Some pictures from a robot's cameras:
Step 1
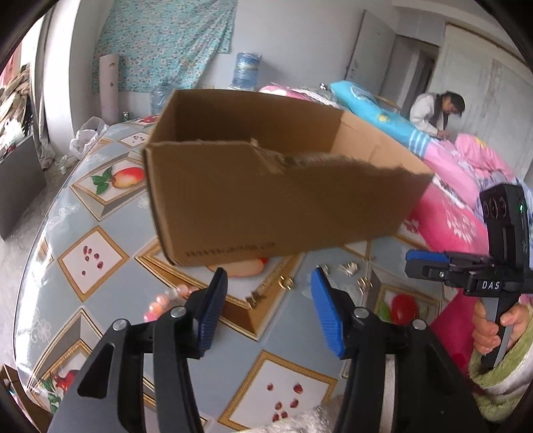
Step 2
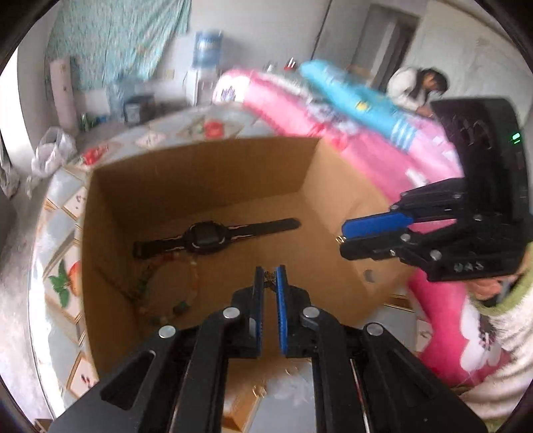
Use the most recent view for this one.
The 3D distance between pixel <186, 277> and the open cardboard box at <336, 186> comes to 232 millimeters.
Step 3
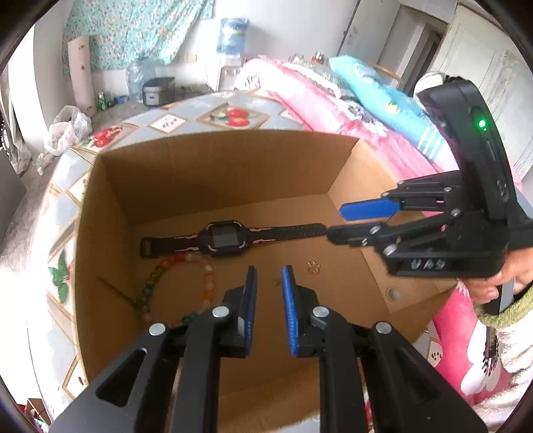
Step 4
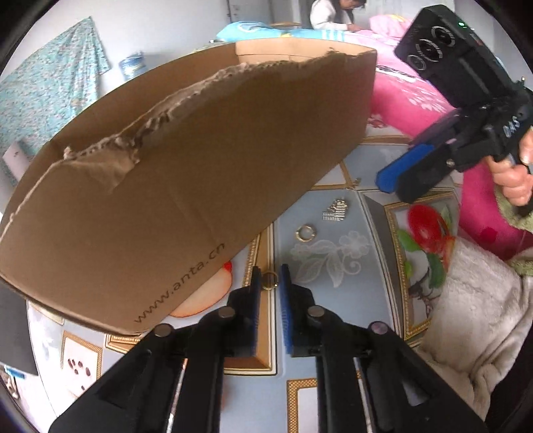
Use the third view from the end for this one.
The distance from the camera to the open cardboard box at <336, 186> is 277 millimeters.
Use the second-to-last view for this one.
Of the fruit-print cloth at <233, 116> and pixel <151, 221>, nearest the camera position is pixel <151, 221>.
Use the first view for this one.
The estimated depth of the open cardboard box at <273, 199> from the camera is 137 millimeters.
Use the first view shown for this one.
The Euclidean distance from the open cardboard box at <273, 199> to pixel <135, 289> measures 135 millimeters.
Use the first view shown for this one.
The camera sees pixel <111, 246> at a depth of 160 millimeters.
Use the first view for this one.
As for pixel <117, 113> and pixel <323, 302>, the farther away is pixel <117, 113>.
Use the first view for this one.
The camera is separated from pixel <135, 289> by 141 millimeters.
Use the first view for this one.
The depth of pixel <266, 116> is 286 millimeters.
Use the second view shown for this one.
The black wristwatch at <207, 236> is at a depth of 243 millimeters.
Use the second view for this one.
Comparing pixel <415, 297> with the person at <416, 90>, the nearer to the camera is pixel <415, 297>.
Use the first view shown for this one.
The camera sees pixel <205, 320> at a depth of 75 millimeters.
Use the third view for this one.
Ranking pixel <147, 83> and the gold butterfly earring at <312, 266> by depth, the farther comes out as pixel <147, 83>.
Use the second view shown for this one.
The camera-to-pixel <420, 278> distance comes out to 308 millimeters.
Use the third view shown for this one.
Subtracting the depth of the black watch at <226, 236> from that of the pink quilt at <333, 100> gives 293 millimeters.
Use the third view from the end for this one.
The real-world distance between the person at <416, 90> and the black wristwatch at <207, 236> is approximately 1812 millimeters.
